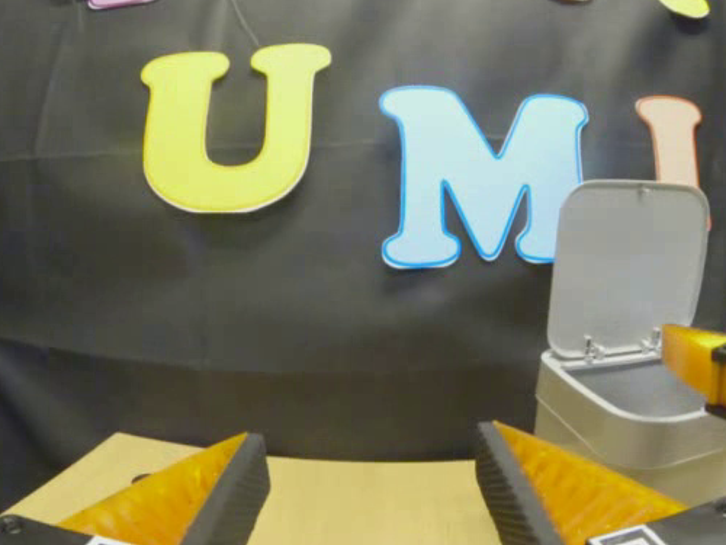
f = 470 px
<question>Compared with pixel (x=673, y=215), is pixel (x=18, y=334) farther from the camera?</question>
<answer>Yes.</answer>
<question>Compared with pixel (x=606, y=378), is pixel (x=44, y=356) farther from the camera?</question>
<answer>Yes.</answer>
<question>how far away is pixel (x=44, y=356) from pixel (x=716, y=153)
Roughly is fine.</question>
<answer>About 55 in.</answer>
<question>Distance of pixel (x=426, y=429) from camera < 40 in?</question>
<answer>Yes.</answer>
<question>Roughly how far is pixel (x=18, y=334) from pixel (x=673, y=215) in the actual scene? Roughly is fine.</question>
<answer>About 42 in.</answer>
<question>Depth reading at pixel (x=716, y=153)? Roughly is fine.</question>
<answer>About 28 in.</answer>
